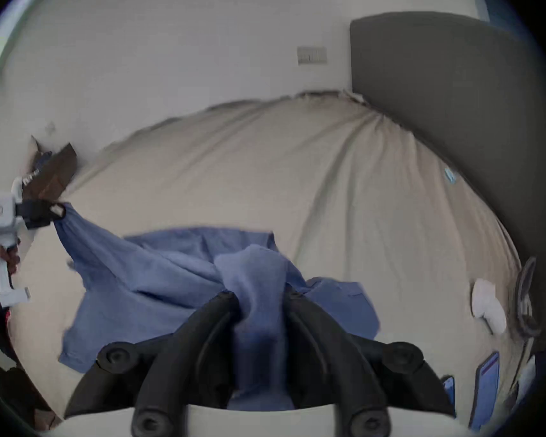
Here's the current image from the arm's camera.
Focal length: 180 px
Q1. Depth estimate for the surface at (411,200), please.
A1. about 32.1cm

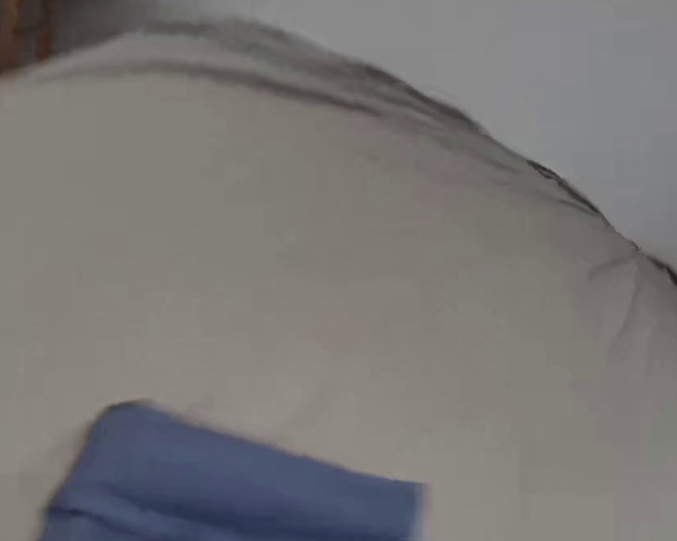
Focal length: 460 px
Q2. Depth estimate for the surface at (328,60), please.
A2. about 121.9cm

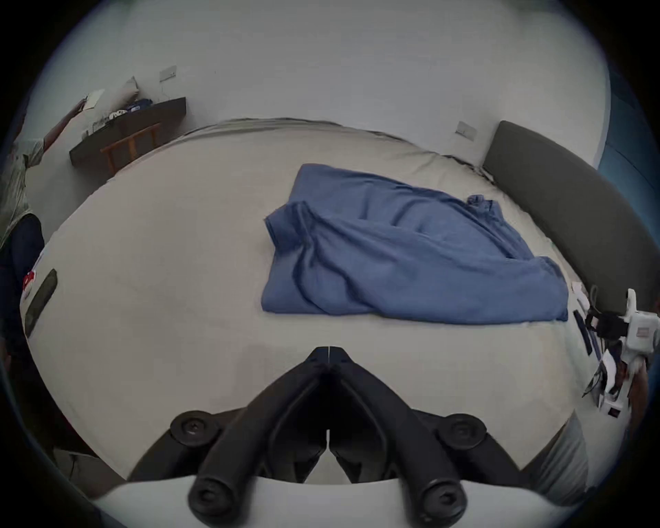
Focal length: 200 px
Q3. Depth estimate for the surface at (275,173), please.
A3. about 37.7cm

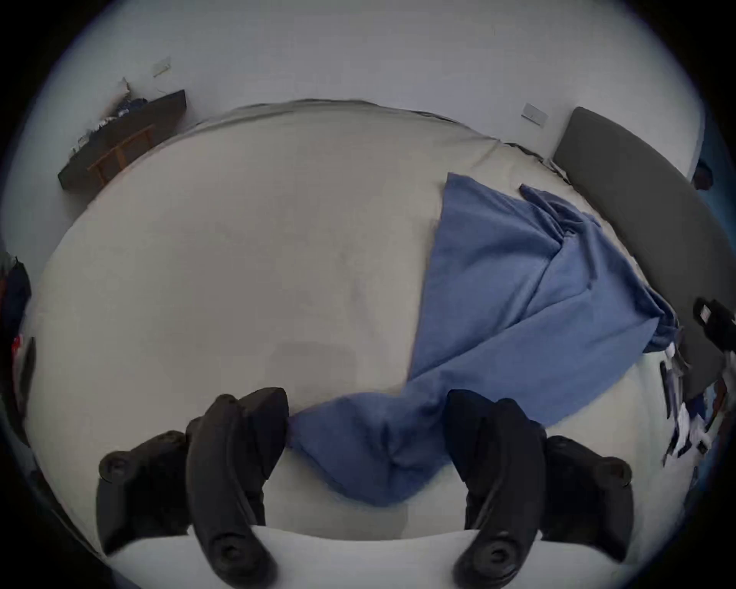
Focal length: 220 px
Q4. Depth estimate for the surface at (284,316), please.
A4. about 13.1cm

